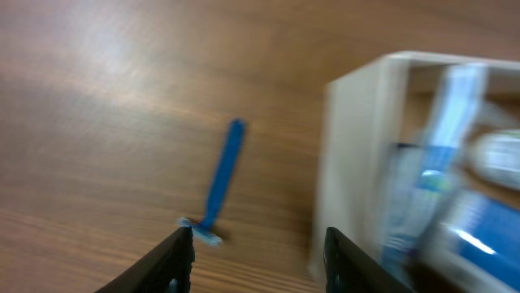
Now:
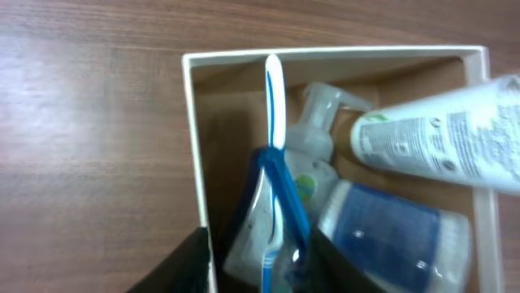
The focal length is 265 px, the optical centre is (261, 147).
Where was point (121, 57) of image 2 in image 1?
[280, 41]
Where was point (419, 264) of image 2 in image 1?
out of view
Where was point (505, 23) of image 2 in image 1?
out of view
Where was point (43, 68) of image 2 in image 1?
[219, 41]
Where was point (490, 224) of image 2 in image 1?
out of view
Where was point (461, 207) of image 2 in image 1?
out of view
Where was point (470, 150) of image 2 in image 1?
out of view
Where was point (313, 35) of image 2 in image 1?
[452, 46]
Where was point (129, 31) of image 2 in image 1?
[291, 19]
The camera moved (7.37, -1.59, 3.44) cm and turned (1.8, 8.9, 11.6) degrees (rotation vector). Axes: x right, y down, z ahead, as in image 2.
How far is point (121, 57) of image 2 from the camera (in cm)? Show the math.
Match in image 1: (280, 41)
Lens distortion: small
With the camera's turn undone = (280, 41) rotated by (-1.8, -8.9, -11.6) degrees = (218, 52)
Parallax in x = 218 - 121 = 97 px
Pixels from centre = 218 - 261 = -43 px
Depth = (focal length · move right - pixels from centre · move ahead) / parallax = (265 · 7.37 - (-43) · 3.44) / 97 = (1953.05 - (-147.92)) / 97 = 2100.97 / 97 = 21.7 cm
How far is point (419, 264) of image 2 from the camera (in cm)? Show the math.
Match in image 1: out of view, so can't triangulate
Estimated depth ≈ 15.2 cm
